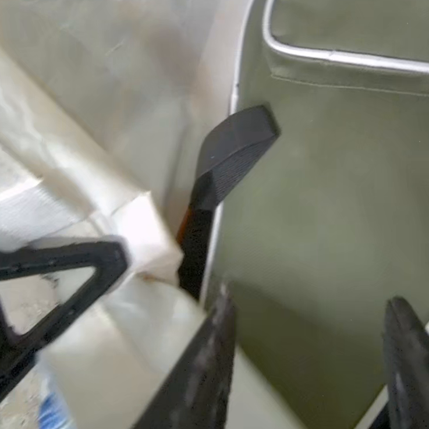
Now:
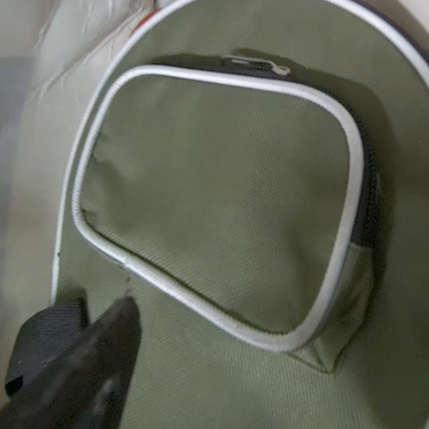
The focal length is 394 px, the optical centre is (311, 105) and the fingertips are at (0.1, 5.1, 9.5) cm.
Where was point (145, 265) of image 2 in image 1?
[347, 54]
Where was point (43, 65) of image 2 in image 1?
out of view
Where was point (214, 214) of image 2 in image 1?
[412, 6]
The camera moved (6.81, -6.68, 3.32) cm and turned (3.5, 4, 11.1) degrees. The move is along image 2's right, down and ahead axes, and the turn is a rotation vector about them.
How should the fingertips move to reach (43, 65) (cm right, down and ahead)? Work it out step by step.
Same point in image 1: out of view, so can't triangulate
Depth ≈ 22.1 cm
Right of the camera ≈ -15.1 cm
Down from the camera ≈ -2.1 cm
From the fingertips = (right, down, depth) − fingertips = (-15.1, -2.1, 22.1) − (0.1, 5.1, 9.5) = (-15.2, -7.2, 12.6) cm
Is that point where the fingertips would close? no
